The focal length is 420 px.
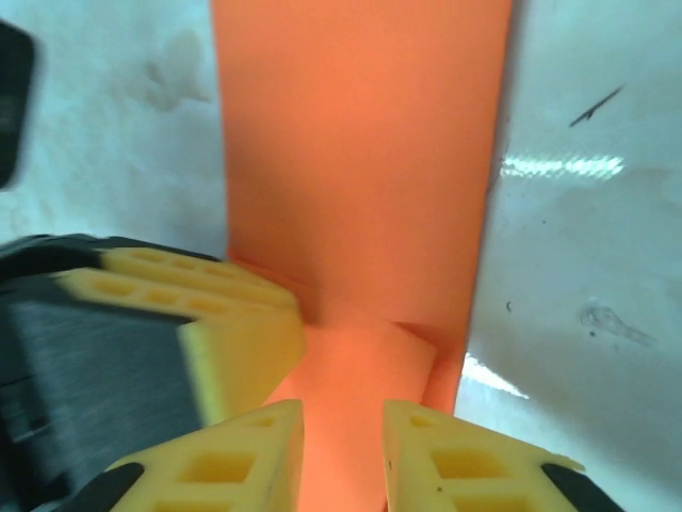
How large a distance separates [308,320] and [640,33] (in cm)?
10.9

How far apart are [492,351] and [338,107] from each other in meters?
0.08

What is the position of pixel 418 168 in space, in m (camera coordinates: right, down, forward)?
(0.019, -0.023, 0.105)

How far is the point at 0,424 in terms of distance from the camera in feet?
0.30

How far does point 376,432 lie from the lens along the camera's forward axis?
0.13m

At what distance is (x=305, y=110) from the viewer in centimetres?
12.4

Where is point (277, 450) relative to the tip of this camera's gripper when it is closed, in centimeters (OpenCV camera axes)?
(-1.1, -0.5, -2.6)

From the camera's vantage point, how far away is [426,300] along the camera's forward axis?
0.11 meters

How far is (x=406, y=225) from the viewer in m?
0.11

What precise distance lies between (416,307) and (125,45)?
0.541 feet

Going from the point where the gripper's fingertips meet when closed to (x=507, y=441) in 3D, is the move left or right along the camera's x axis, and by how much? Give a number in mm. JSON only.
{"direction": "right", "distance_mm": 27}

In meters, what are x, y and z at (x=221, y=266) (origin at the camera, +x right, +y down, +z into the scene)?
(-0.042, 0.002, 0.147)

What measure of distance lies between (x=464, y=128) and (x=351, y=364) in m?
0.08

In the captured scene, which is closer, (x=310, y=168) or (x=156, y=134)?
(x=310, y=168)

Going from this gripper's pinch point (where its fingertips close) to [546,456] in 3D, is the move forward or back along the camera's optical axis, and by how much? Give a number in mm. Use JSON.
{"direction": "back", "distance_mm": 28}

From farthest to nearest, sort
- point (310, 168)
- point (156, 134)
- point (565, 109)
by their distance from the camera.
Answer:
point (156, 134), point (310, 168), point (565, 109)

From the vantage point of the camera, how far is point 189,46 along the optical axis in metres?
0.15

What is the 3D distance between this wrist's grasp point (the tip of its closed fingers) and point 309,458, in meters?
0.07

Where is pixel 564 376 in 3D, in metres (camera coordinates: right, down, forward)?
(0.050, 0.026, 0.093)

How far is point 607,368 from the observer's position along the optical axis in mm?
87

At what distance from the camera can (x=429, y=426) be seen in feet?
0.25

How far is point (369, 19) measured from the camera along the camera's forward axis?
0.11 metres

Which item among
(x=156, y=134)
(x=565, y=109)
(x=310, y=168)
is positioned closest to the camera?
(x=565, y=109)

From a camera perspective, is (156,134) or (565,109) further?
(156,134)

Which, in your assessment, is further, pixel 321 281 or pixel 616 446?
pixel 321 281

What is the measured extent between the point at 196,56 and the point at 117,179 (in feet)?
0.28
